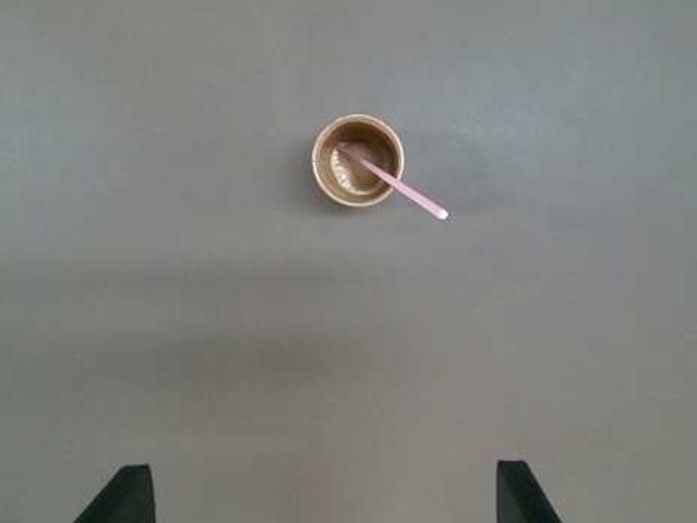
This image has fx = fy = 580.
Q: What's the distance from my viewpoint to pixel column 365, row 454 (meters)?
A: Roughly 0.681 meters
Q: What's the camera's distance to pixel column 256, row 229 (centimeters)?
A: Roughly 65.3 centimeters
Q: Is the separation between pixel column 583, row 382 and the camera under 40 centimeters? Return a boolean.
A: False
